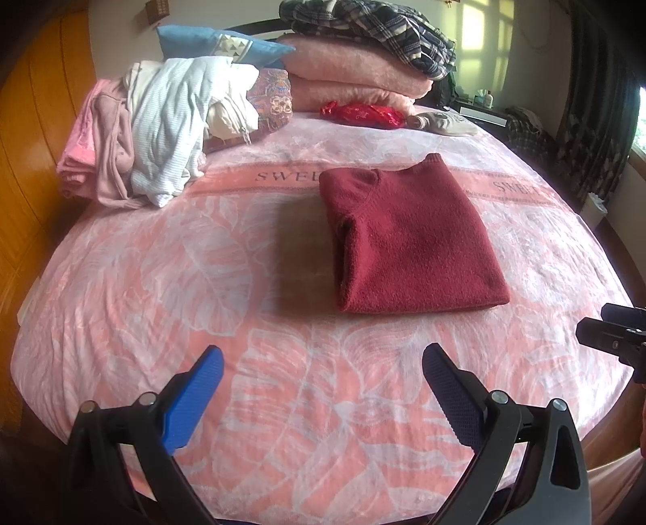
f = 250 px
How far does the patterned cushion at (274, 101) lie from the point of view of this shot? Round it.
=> It's 0.55 meters away.
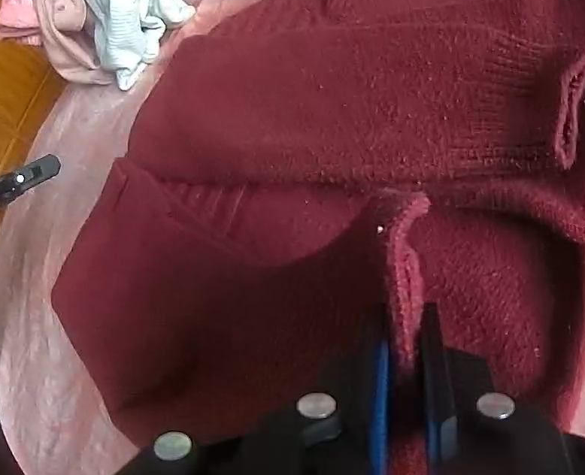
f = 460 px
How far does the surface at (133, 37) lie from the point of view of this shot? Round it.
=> It's 0.57 meters away.
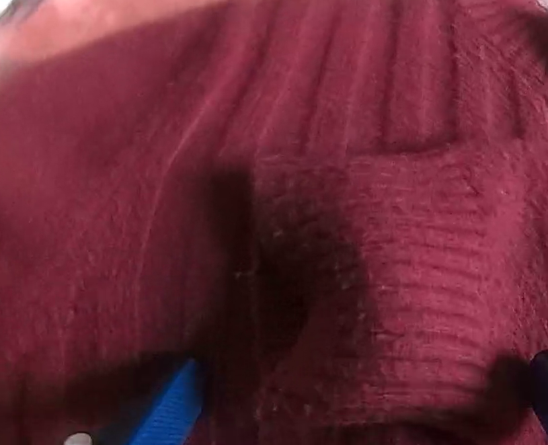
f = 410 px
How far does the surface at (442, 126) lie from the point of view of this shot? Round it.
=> It's 0.13 meters away.
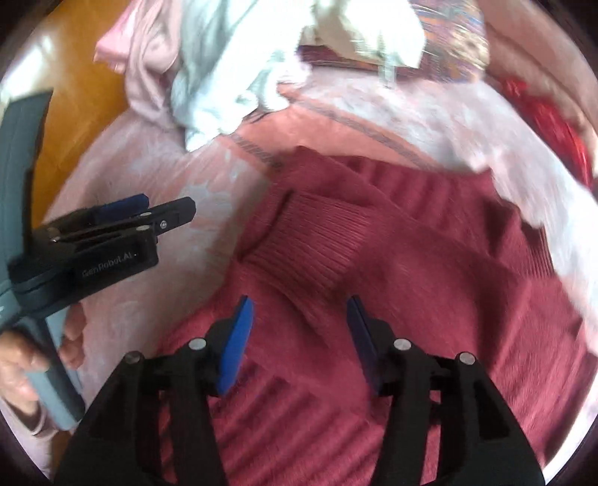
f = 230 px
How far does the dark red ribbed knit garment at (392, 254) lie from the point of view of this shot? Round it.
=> It's 0.16 meters away.
